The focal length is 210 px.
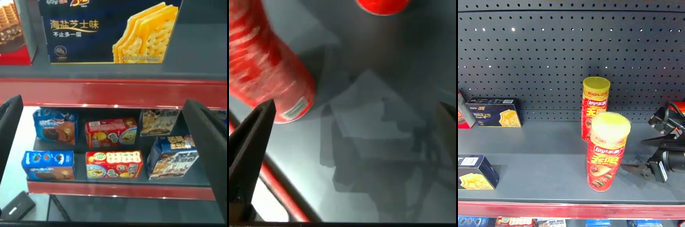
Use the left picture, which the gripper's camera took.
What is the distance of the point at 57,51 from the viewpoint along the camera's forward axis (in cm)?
25.6

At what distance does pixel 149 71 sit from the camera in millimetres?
273

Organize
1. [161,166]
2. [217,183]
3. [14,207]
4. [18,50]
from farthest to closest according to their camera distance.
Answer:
[14,207] → [161,166] → [18,50] → [217,183]

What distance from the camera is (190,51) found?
308mm

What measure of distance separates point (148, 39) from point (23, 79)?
6.43 inches

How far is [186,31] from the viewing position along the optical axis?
1.119ft

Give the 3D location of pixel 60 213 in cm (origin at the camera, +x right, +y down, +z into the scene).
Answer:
(-22.8, 42.9, 85.2)

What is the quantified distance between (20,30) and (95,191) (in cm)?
45.3

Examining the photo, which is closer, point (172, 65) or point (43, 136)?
point (172, 65)

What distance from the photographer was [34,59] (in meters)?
0.271

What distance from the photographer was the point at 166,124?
63.6 cm

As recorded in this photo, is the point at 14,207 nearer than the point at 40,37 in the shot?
No

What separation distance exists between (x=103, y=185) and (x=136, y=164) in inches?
4.24

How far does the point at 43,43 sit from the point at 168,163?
393 mm

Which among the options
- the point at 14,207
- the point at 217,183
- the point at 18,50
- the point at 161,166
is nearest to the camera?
the point at 217,183

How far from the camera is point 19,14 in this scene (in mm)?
217

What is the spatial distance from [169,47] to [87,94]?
0.456 feet

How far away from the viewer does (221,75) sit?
11.06 inches

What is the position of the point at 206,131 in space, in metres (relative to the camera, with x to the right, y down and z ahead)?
(0.046, 0.009, 0.109)

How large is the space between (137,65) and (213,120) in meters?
0.181

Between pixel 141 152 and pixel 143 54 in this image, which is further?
pixel 141 152

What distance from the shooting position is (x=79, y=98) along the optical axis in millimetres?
273

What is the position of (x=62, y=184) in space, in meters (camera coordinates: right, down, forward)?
(-0.135, 0.189, 0.532)
